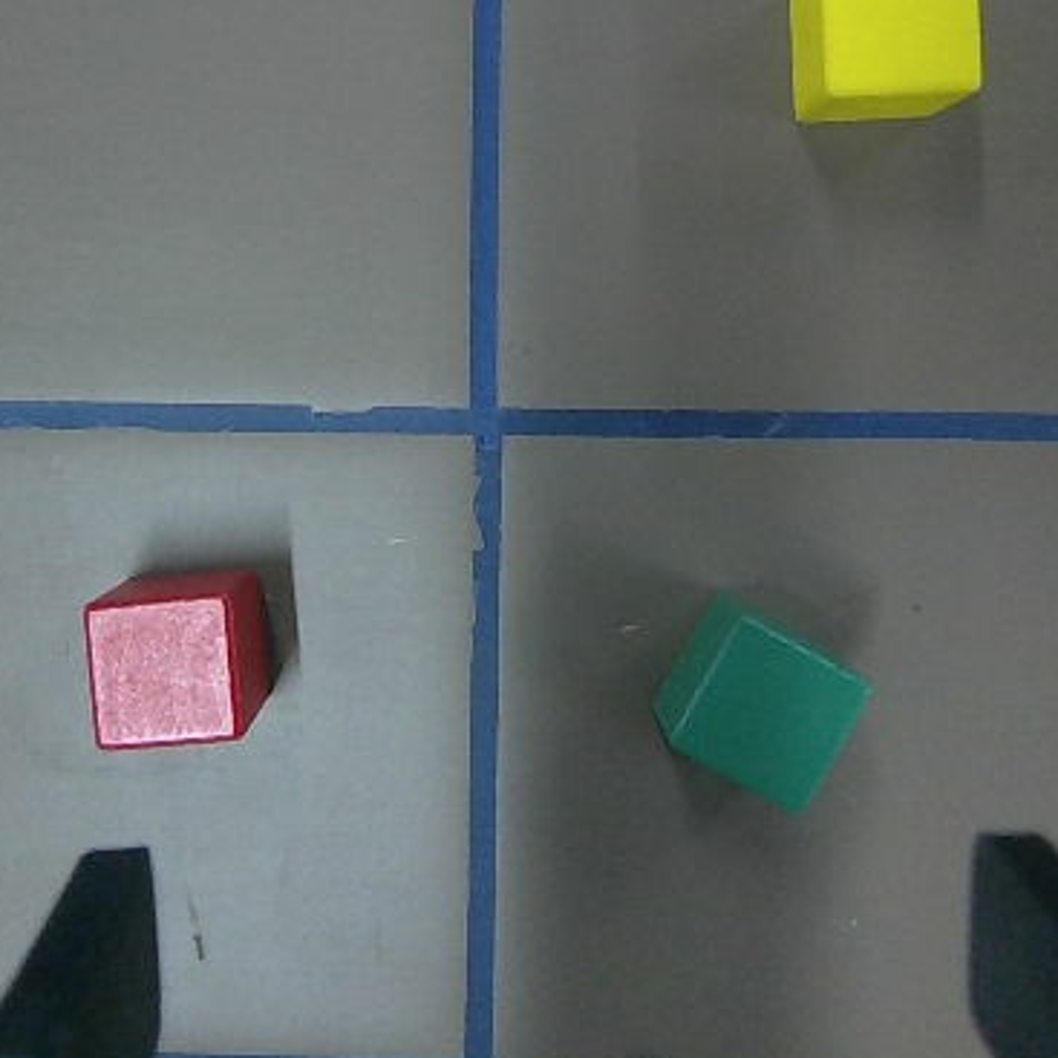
**the depth at the red block near 183,658? Reply in plain English.**
Roughly 43.1 centimetres from the viewpoint.

**Ignore everything else; how wide is the red block near 183,658? Reply in plain English.**
About 6.3 centimetres across.

